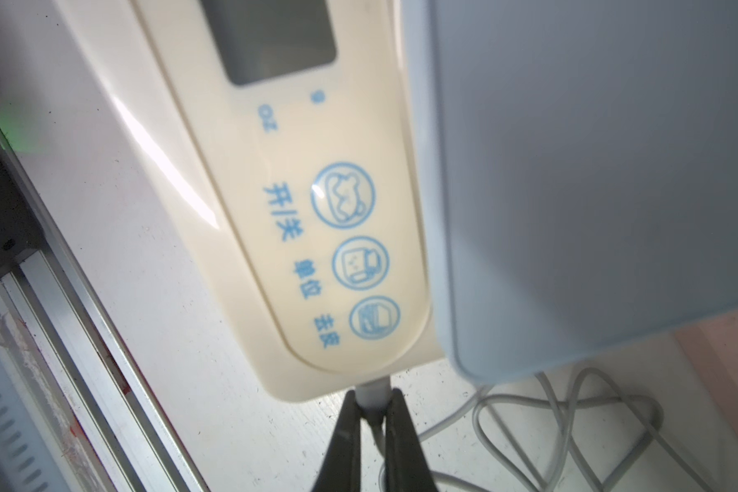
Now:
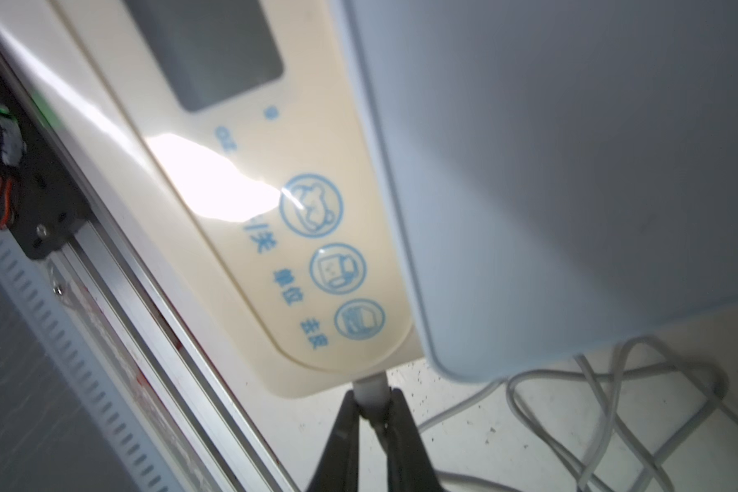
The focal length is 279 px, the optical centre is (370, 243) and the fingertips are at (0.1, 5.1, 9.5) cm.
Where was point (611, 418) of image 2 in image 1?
[566, 442]
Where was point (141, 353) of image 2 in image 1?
[80, 398]
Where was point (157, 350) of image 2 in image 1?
[100, 394]
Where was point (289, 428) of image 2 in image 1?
[243, 484]
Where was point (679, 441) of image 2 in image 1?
[623, 470]
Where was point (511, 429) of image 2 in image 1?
[477, 451]
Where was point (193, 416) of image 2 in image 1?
[133, 471]
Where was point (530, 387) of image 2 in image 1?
[495, 411]
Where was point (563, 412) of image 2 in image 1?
[525, 436]
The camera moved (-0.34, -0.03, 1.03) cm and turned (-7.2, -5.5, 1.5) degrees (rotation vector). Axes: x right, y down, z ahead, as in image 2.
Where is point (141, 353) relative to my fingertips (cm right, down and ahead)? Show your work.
Same point in image 1: (80, 398)
Lens distortion: small
Without the rotation = (80, 398) rotated by (7.2, 5.5, -1.5) degrees = (148, 350)
Shift in x = 148 - 141 = 7 px, too small to triangulate
Depth ≈ 25.1 cm
Right of the camera ≈ -20.7 cm
Down from the camera ≈ 9.3 cm
Offset = (right, down, depth) - fingertips = (-20.7, 9.3, 25.1) - (0.1, 5.1, 9.5) = (-20.8, 4.2, 15.6) cm
If I closed now, would that point be between the fingertips? no
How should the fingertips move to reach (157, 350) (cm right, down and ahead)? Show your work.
Same point in image 1: (100, 394)
Lens distortion: small
Without the rotation = (100, 394) rotated by (7.2, 5.5, -1.5) degrees = (163, 347)
Shift in x = 163 - 157 = 6 px, too small to triangulate
Depth ≈ 25.0 cm
Right of the camera ≈ -19.2 cm
Down from the camera ≈ 9.0 cm
Offset = (right, down, depth) - fingertips = (-19.2, 9.0, 25.0) - (0.1, 5.1, 9.5) = (-19.3, 3.9, 15.5) cm
If I closed now, would that point be between the fingertips? no
